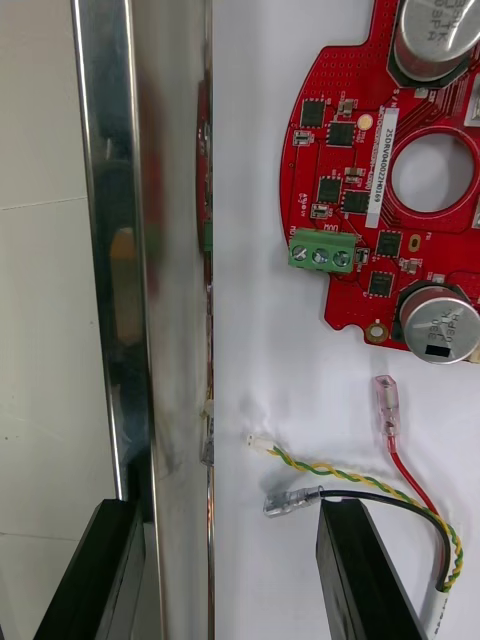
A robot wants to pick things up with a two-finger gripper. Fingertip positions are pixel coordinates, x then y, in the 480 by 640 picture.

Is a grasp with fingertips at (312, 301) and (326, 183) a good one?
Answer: Yes

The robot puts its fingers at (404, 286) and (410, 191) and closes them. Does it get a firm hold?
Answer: No

